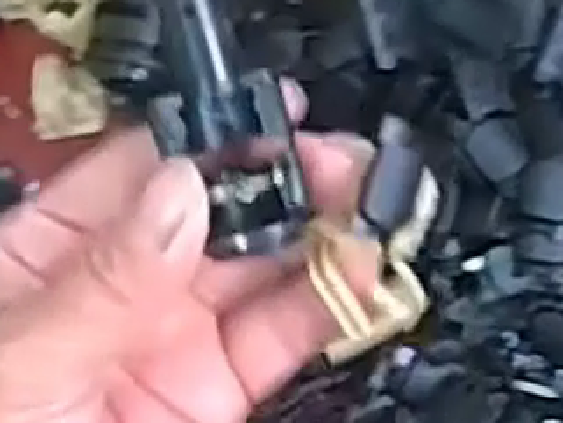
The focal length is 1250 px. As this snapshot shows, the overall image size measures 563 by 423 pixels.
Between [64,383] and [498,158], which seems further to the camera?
[498,158]

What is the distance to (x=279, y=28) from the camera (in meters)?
0.355

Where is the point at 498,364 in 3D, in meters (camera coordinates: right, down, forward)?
(0.058, 0.041, 0.336)

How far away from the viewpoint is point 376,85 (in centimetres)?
33.9

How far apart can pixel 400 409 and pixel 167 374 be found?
85 mm

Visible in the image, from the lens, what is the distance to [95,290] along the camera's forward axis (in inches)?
9.12

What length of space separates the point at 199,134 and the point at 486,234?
0.114 m

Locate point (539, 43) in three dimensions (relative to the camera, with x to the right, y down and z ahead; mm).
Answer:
(68, -44, 330)

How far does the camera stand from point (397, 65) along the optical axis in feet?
1.108

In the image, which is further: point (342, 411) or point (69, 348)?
point (342, 411)

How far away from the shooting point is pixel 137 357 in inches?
10.74

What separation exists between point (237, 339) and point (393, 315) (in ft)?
0.124

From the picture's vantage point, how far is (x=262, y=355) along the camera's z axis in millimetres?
280

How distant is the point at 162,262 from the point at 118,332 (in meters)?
0.015

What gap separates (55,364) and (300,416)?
0.118 metres

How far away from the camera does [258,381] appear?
279 mm

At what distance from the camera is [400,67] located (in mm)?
338

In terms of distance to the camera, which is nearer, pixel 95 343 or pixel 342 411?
pixel 95 343

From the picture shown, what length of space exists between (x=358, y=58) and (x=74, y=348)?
14.0 centimetres

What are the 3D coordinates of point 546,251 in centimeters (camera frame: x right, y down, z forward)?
(6.8, 1.0, 32.6)

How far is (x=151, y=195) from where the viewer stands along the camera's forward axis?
0.233 m
